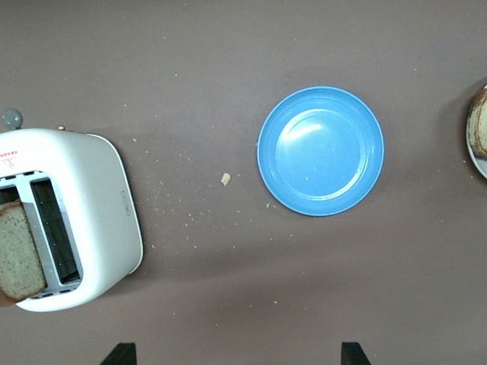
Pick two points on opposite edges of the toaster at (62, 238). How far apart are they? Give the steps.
Actual size: about 21.3 cm
Edge pixels: (32, 129), (81, 303)
Size in pixels = sqrt((81 - 32)^2 + (303 - 129)^2) = 181 px
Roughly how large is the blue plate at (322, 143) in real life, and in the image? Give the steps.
Actual size: about 20.0 cm
Edge pixels: (320, 87), (320, 216)
Size in pixels = 216 - 87 = 129 px
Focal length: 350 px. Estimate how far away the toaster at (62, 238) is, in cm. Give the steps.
Depth = focal length * actual size / size in pixels = 350 * 21.3 / 181 = 41.2 cm
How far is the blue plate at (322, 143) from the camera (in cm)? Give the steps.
Depth = focal length * actual size / size in pixels = 350 * 20.0 / 129 = 54.3 cm
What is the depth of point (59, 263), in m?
0.42
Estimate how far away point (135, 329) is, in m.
0.60
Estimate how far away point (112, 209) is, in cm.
47.5
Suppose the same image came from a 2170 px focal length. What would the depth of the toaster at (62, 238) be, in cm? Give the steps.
Depth = focal length * actual size / size in pixels = 2170 * 21.3 / 181 = 255.4 cm
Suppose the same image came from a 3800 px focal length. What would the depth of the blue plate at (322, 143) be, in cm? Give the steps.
Depth = focal length * actual size / size in pixels = 3800 * 20.0 / 129 = 589.1 cm
